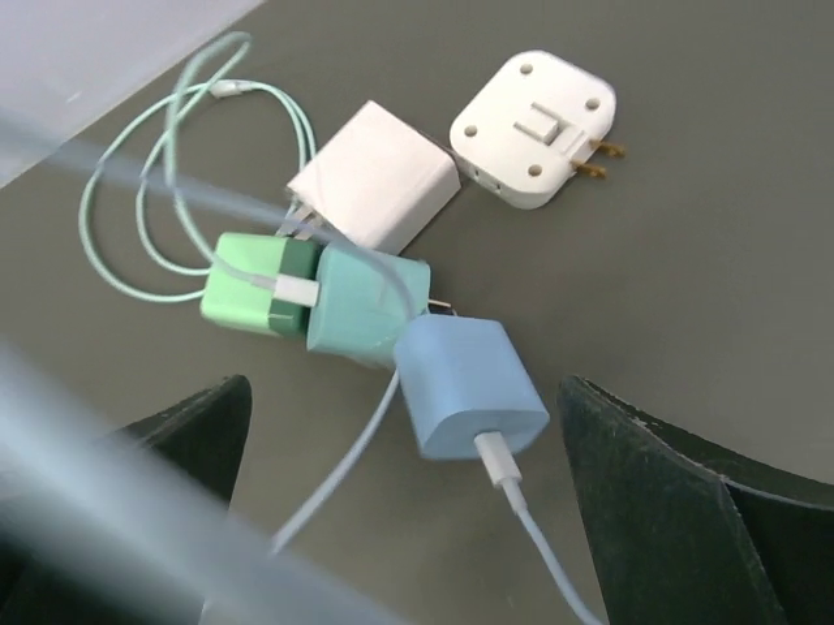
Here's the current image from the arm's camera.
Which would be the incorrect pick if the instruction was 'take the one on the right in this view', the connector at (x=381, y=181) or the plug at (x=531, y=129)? the connector
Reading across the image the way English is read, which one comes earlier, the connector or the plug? the connector
